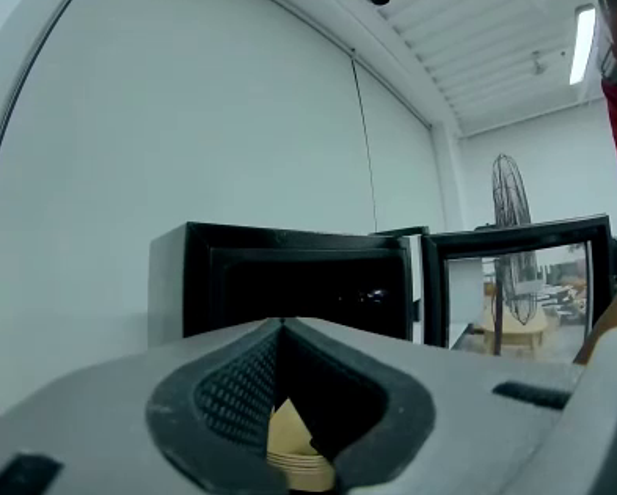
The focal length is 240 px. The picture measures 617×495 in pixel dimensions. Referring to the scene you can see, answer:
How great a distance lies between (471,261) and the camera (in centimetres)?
38.4

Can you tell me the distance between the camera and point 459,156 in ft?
10.245

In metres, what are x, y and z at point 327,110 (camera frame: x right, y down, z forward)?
(0.131, -0.805, 1.263)

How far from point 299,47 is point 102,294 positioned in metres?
1.583

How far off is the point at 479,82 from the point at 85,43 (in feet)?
12.354

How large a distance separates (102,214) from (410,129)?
8.951ft

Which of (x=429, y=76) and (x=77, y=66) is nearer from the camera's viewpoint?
(x=77, y=66)

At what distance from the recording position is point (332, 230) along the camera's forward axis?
1.222 meters

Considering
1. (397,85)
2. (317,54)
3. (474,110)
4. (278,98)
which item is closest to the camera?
(278,98)

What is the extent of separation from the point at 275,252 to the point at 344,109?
1.502 metres

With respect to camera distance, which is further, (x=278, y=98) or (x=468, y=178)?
(x=468, y=178)

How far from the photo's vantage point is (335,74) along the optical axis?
1.366 meters

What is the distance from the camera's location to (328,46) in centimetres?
135.9

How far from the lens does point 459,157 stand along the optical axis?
3.108 metres

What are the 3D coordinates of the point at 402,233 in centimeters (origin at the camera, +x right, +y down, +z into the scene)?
(16.5, -2.2, 40.8)

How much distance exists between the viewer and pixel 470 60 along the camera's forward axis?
6.286 feet

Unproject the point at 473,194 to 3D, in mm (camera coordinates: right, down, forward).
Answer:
(2569, -729, 3298)

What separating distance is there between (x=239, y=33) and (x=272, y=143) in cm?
61.7

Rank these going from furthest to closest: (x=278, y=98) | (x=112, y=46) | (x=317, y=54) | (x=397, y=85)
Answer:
(x=397, y=85) → (x=317, y=54) → (x=278, y=98) → (x=112, y=46)

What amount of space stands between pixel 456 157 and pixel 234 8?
127.29 inches

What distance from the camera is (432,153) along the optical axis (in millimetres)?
2794

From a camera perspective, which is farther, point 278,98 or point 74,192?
point 278,98

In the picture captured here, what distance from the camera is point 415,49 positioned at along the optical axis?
72.14 inches
